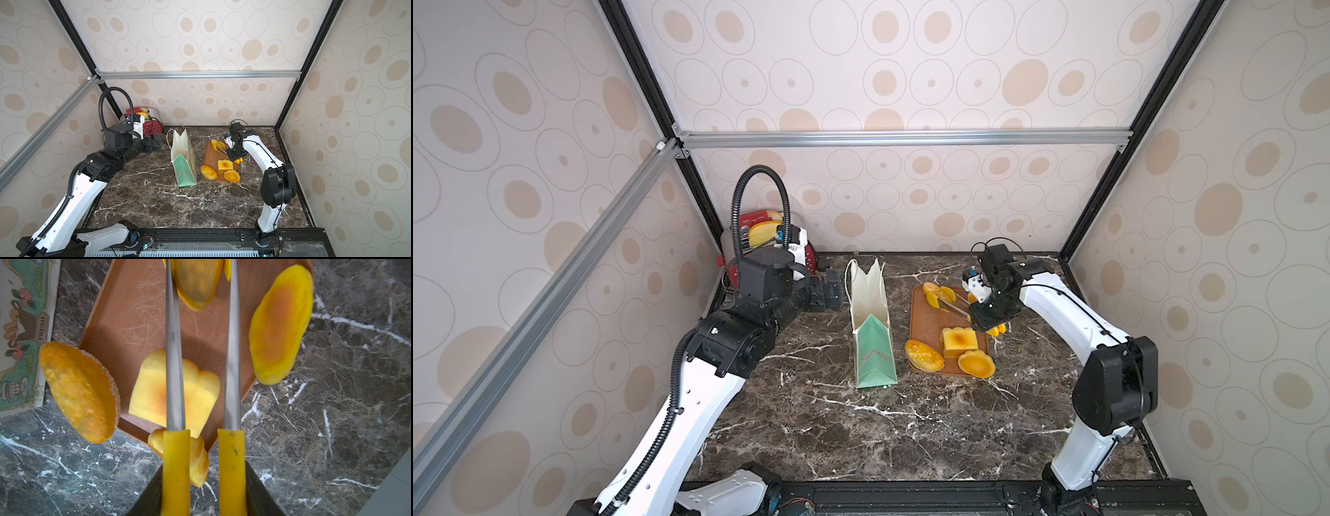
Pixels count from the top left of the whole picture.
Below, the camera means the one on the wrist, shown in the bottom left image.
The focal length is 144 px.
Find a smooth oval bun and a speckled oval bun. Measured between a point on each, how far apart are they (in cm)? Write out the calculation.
Smooth oval bun: at (279, 325), depth ≈ 16.0 cm
Speckled oval bun: at (77, 392), depth ≈ 15.4 cm
Offset in the image plane ≈ 23.0 cm
Depth offset = 16.0 - 15.4 = 0.6 cm
Total distance = √(offset in the image plane² + depth offset²) = √(23.0² + 0.6²) = 23.0 cm
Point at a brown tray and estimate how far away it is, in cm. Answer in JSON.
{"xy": [133, 315], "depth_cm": 18.9}
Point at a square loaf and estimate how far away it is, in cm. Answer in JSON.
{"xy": [200, 396], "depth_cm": 16.3}
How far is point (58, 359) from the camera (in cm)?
14.9
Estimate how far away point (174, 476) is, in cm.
7.2
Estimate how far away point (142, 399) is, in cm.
16.0
